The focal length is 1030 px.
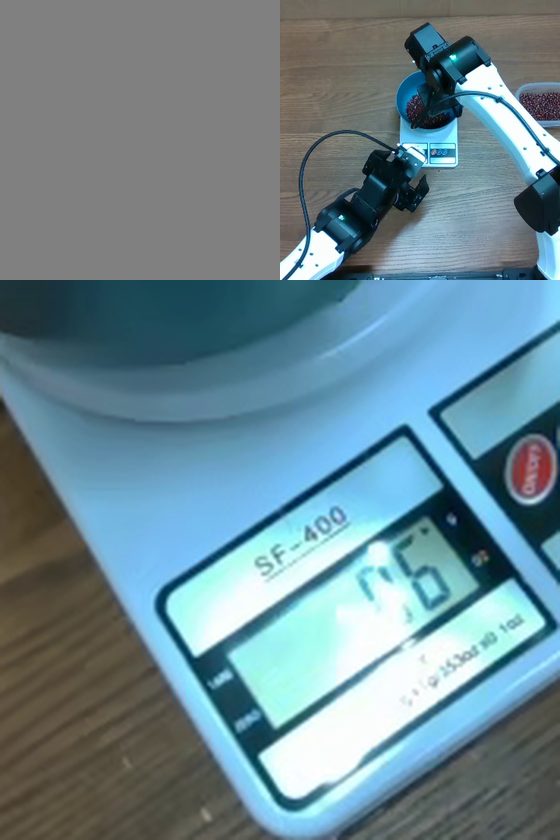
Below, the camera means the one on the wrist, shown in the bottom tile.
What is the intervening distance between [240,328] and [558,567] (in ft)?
0.268

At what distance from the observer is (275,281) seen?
0.183 meters

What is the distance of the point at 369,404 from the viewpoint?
229 millimetres

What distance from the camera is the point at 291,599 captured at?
8.68 inches

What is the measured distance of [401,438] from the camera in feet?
0.739

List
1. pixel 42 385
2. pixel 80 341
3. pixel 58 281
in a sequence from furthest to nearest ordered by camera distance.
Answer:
pixel 42 385, pixel 80 341, pixel 58 281

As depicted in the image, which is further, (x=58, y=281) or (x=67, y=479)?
(x=67, y=479)

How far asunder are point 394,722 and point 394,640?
0.017 m

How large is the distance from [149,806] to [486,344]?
128 millimetres

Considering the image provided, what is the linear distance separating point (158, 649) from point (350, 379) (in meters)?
0.074

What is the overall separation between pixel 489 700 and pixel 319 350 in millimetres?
82

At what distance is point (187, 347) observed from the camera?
202 mm

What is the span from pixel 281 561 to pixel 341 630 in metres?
0.020

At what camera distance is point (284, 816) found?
8.23 inches

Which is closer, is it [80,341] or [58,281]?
[58,281]

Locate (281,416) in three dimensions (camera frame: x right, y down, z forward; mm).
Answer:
(1, -33, 233)

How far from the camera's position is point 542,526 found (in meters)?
0.214

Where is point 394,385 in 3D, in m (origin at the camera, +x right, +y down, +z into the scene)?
(0.026, -0.039, 0.229)

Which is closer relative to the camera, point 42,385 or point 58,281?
point 58,281

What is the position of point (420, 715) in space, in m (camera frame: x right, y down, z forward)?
(0.029, 0.032, 0.209)

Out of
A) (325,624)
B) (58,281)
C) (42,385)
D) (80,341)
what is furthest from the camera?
(42,385)

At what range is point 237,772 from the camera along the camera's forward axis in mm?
213

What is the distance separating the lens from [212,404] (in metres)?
0.227
